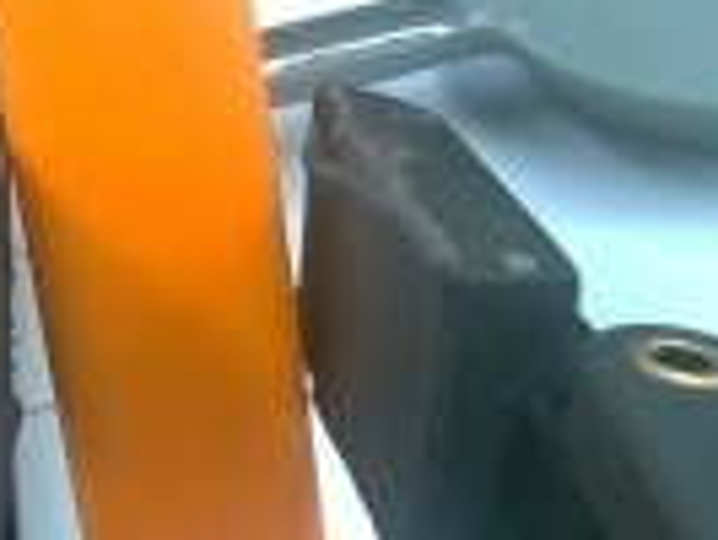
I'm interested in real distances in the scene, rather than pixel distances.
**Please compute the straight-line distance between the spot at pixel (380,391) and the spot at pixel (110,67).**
Approximately 1.2 inches

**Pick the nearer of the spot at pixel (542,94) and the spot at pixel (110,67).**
The spot at pixel (110,67)

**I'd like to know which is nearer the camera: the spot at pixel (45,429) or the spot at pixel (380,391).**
The spot at pixel (380,391)

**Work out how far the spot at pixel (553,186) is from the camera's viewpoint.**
Approximately 14.4 inches

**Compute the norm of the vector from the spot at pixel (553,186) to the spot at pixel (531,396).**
Approximately 11.5 inches

